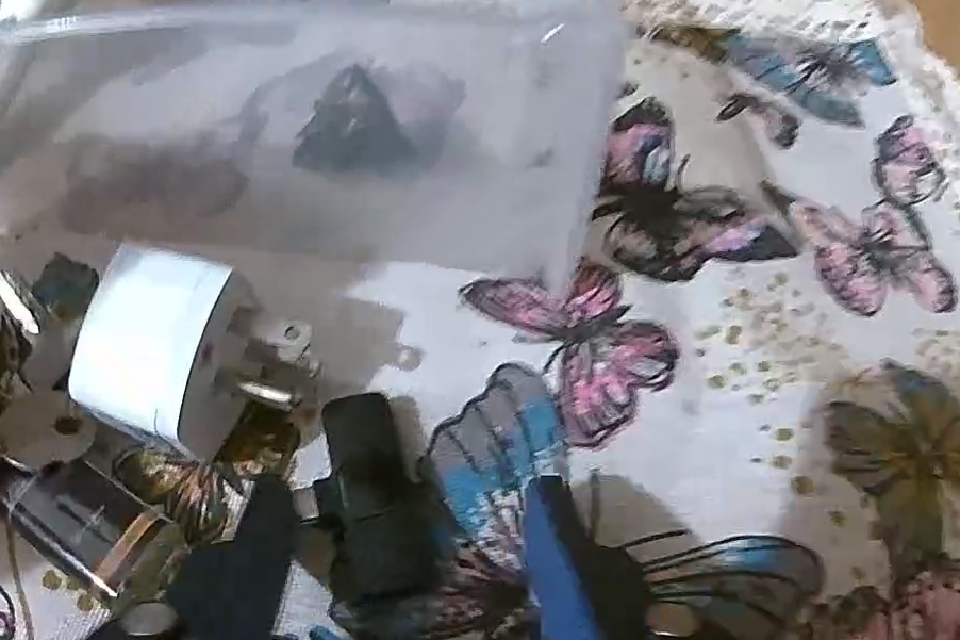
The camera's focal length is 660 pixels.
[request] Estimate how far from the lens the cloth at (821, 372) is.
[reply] about 14.4 centimeters
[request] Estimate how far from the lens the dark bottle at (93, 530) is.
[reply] about 11.7 centimeters
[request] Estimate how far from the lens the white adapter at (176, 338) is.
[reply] about 11.9 centimeters
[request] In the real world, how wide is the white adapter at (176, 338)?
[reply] about 3.5 centimeters
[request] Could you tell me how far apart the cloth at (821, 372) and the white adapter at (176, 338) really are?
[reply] about 15.2 centimeters
